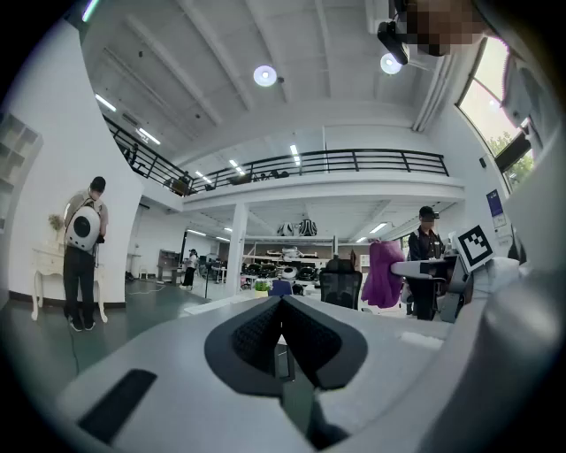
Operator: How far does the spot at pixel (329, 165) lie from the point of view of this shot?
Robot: Maybe 2.878 metres.
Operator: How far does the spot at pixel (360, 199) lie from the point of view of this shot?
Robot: Maybe 2.427 metres.
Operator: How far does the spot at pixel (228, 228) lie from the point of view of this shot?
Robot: Maybe 5.326 metres.
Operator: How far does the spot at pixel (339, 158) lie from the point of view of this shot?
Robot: Maybe 2.864 metres.
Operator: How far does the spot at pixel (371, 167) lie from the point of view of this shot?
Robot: Maybe 2.507 metres.
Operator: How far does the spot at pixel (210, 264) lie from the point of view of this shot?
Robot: Maybe 3.673 metres.
